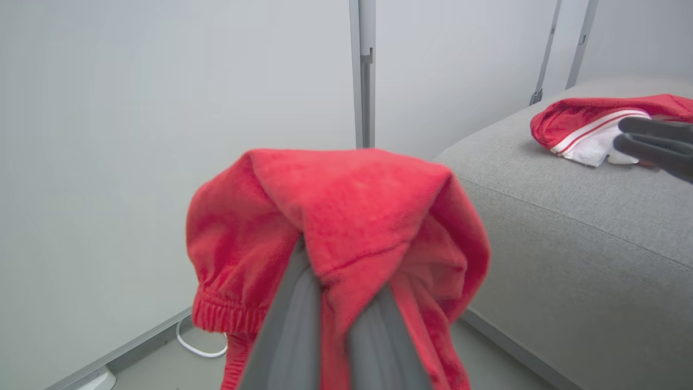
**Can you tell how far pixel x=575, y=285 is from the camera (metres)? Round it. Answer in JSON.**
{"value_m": 0.34}

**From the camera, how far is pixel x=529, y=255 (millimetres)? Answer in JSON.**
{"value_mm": 374}

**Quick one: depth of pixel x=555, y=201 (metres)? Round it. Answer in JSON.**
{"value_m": 0.36}

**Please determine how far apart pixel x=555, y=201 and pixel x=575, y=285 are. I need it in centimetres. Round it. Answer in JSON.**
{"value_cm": 10}

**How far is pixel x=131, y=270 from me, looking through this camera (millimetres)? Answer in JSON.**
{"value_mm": 481}

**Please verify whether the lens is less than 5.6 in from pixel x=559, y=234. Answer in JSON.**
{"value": false}

